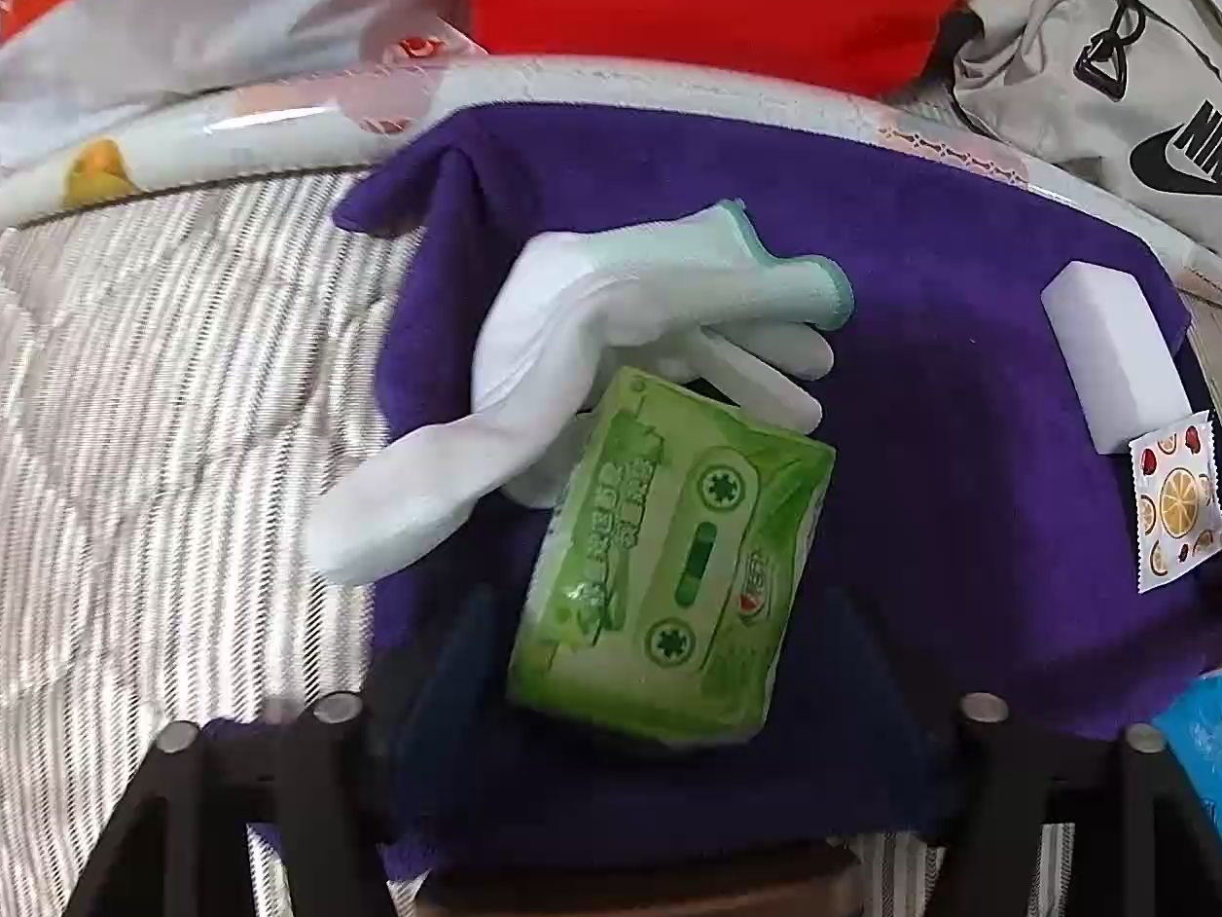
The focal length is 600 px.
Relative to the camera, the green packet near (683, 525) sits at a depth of 11.7 cm.
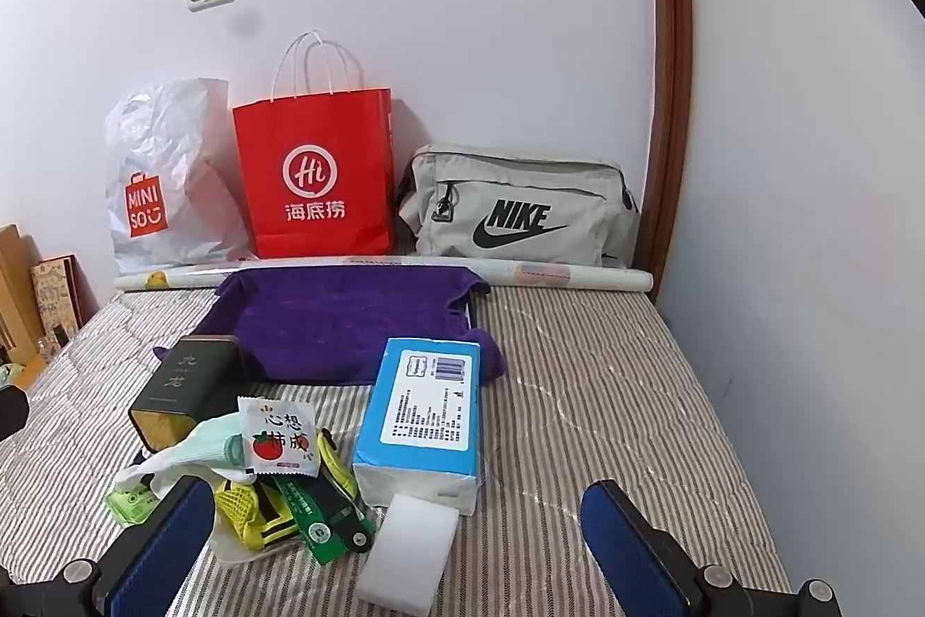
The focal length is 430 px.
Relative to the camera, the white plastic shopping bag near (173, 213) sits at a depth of 58.0 cm.
